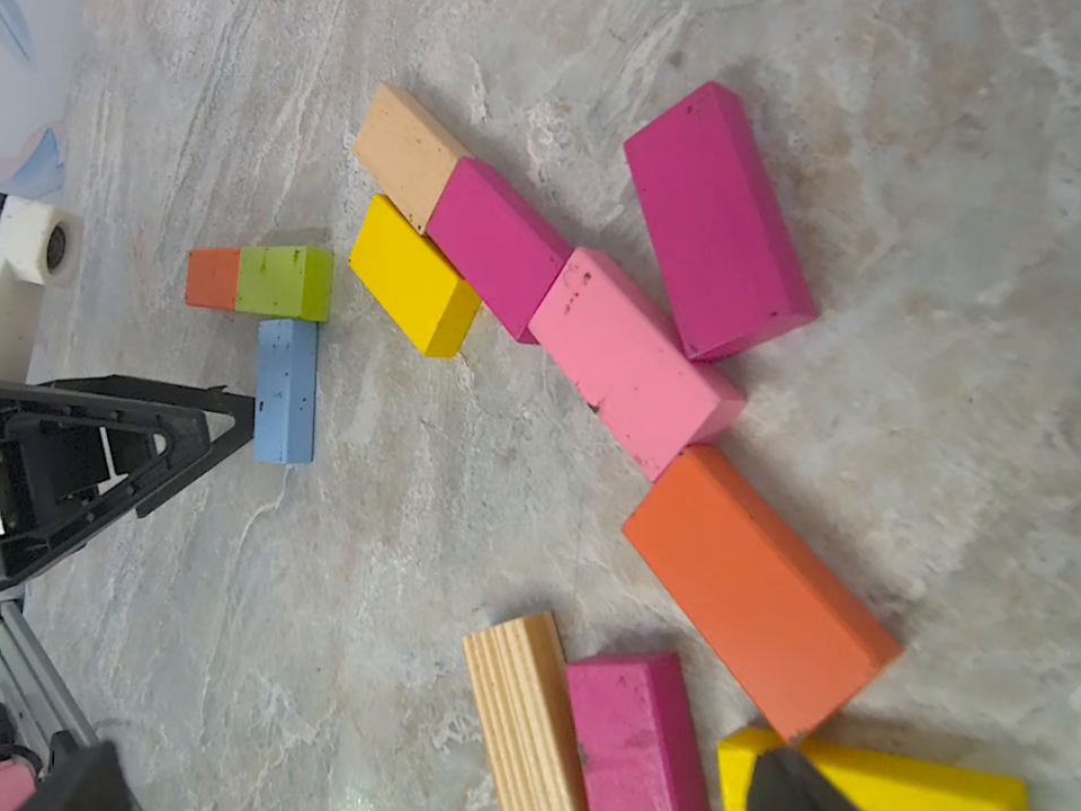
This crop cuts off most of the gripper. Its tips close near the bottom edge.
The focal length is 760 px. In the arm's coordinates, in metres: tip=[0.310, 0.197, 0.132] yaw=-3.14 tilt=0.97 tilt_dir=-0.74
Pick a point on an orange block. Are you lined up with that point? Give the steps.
Orange block: at (785, 624)
Spot straight below the gripper: (807, 654)
Offset right in the picture ≈ -0.005 m
Offset up in the picture ≈ 0.005 m
Picture right, in the arm's axes = (cos(yaw), sin(yaw)) = (cos(-3.14), sin(-3.14)) = (-1.000, -0.002)
Picture up, in the arm's axes = (-sin(yaw), cos(yaw)) = (0.002, -1.000)
Move = offset right × picture right + offset up × picture up = -0.005 × (-1.000, -0.002) + 0.005 × (0.002, -1.000) = (0.005, -0.005) m
Target = tip + move = (0.310, 0.197) + (0.005, -0.005) = (0.315, 0.192) m
Distance to move = √(0.005² + (-0.005)²) = 0.007 m
Lined up (within 0.02 m)? 0.007 < 0.02, so yes
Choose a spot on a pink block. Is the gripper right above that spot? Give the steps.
Pink block: at (740, 295)
Spot straight below the gripper: (807, 654)
Offset right in the picture ≈ -0.011 m
Offset up in the picture ≈ 0.076 m
Picture right, in the arm's axes = (cos(yaw), sin(yaw)) = (cos(-3.14), sin(-3.14)) = (-1.000, -0.002)
Picture up, in the arm's axes = (-sin(yaw), cos(yaw)) = (0.002, -1.000)
Move = offset right × picture right + offset up × picture up = -0.011 × (-1.000, -0.002) + 0.076 × (0.002, -1.000) = (0.011, -0.076) m
Target = tip + move = (0.310, 0.197) + (0.011, -0.076) = (0.321, 0.121) m
Distance to move = √(0.011² + (-0.076)²) = 0.077 m
Lined up (within 0.02 m)? 0.077 ≥ 0.02, so no
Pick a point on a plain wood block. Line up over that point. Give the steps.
Plain wood block: at (515, 657)
Spot straight below the gripper: (807, 654)
Offset right in the picture ≈ -0.089 m
Offset up in the picture ≈ -0.016 m
Picture right, in the arm's axes = (cos(yaw), sin(yaw)) = (cos(-3.14), sin(-3.14)) = (-1.000, -0.002)
Picture up, in the arm's axes = (-sin(yaw), cos(yaw)) = (0.002, -1.000)
Move = offset right × picture right + offset up × picture up = -0.089 × (-1.000, -0.002) + (-0.016) × (0.002, -1.000) = (0.089, 0.016) m
Target = tip + move = (0.310, 0.197) + (0.089, 0.016) = (0.399, 0.213) m
Distance to move = √(0.089² + 0.016²) = 0.090 m
Lined up to begin with (within 0.02 m)? 0.090 ≥ 0.02, so no
